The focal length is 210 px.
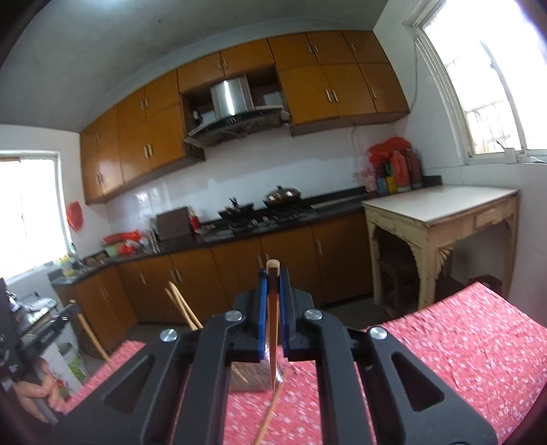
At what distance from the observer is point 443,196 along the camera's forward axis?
2.728 ft

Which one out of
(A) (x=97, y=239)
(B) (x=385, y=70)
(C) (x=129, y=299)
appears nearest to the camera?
(B) (x=385, y=70)

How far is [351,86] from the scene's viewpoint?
1.376m

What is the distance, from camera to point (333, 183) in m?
1.869

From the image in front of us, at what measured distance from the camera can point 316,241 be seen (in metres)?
1.411

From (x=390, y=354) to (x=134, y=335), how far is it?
7.184 feet

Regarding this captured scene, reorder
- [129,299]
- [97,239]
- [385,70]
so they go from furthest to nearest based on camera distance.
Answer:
[97,239] > [129,299] > [385,70]

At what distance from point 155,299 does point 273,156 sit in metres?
1.712

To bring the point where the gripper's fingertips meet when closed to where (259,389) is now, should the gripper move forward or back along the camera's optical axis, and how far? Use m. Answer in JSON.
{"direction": "forward", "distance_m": 0.198}

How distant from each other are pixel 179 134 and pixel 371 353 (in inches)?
73.81

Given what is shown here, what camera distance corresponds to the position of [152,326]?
161.2 cm

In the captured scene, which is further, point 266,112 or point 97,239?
point 97,239

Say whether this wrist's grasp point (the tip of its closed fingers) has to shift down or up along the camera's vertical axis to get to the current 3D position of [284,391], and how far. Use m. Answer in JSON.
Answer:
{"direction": "down", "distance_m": 0.296}

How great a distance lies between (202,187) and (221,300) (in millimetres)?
1081

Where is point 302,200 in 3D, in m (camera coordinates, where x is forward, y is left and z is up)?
(1.905, -0.265, 0.214)

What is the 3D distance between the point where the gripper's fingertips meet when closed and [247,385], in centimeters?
36.4

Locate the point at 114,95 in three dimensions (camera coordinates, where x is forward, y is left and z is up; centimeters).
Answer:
(150.3, 177.7, 143.2)

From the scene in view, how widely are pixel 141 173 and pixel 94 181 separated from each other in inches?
30.32

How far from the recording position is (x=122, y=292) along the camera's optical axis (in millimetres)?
1586

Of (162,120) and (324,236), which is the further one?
(162,120)

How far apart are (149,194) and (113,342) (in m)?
1.586

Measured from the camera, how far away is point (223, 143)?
1.882m

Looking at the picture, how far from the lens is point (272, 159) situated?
187.4 cm

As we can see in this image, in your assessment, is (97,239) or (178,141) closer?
(178,141)

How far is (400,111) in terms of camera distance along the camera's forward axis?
4.527 feet

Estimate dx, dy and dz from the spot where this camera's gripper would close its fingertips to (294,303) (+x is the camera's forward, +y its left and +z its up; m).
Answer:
(-0.044, -0.008, 0.002)

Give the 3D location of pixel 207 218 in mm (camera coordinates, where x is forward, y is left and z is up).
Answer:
(2005, 646, 46)
